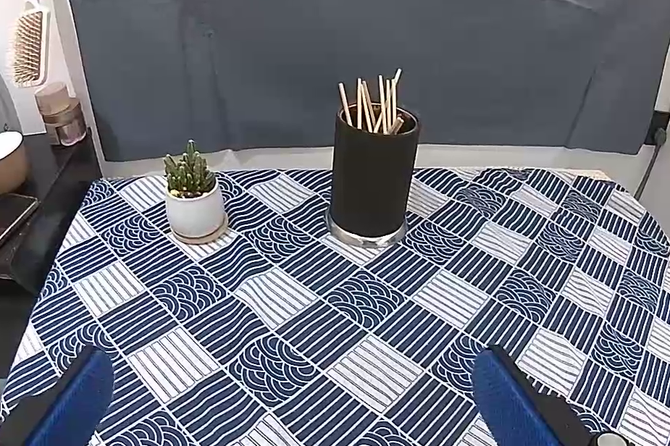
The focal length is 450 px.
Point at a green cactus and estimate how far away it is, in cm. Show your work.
Position in the image: (189, 179)
Endpoints: (167, 184), (206, 161)
Size in the image = sqrt((206 - 167)^2 + (184 - 161)^2) = 45 px
Actual size: about 5.8 cm
Distance = focal length * actual size / size in the image = 450 * 5.8 / 45 = 58.0 cm
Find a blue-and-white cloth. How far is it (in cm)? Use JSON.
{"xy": [293, 434], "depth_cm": 38.2}
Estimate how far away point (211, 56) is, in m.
0.671
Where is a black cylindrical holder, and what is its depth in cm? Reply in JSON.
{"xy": [370, 163], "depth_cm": 53.8}
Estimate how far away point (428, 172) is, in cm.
73.4
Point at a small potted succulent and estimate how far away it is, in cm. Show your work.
Position in the image: (197, 219)
Endpoints: (185, 150), (201, 242)
Size in the image = sqrt((201 - 185)^2 + (242 - 150)^2) = 93 px
Actual size: about 12.4 cm
Distance = focal length * actual size / size in the image = 450 * 12.4 / 93 = 60.0 cm
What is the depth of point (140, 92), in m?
0.700
